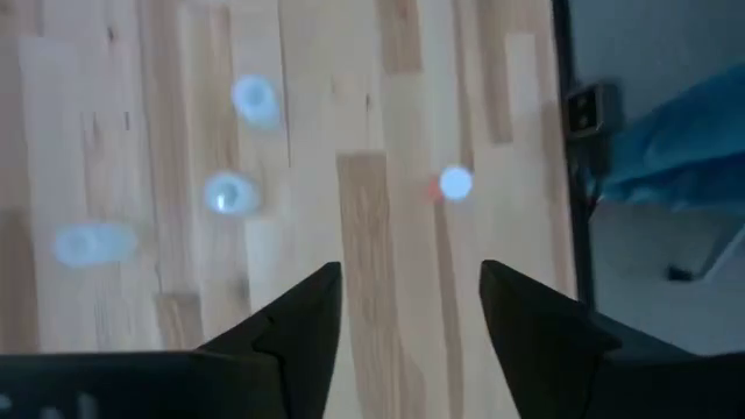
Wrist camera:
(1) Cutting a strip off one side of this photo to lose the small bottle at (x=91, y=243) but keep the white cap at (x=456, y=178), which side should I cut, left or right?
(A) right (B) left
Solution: B
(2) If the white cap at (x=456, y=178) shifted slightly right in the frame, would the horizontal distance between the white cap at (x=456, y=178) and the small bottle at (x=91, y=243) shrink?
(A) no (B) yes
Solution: A
